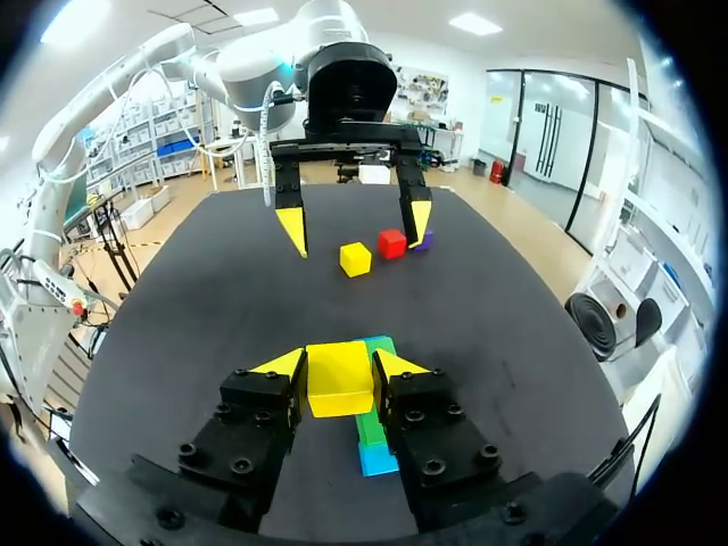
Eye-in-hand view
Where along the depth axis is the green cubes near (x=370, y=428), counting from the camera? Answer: 11.4 cm
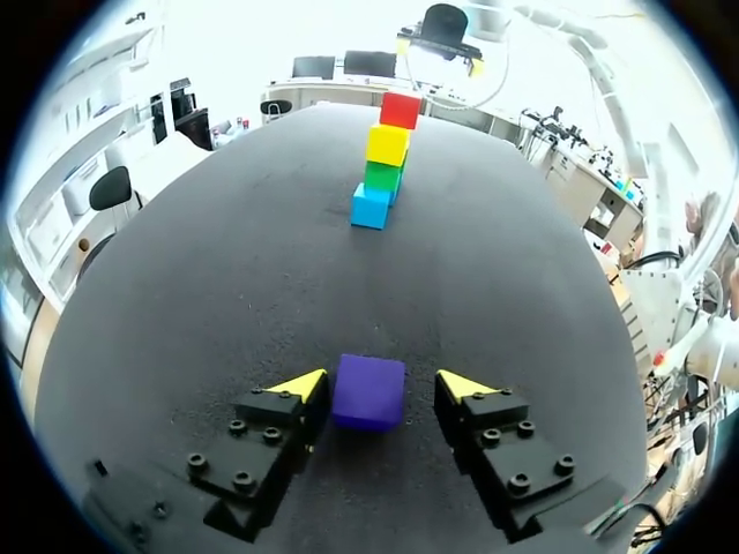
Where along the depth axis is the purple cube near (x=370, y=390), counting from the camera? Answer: 9.8 cm
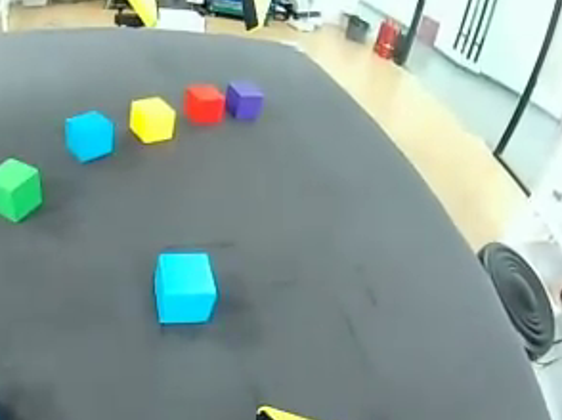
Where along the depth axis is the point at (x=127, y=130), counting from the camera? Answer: 36.1 cm
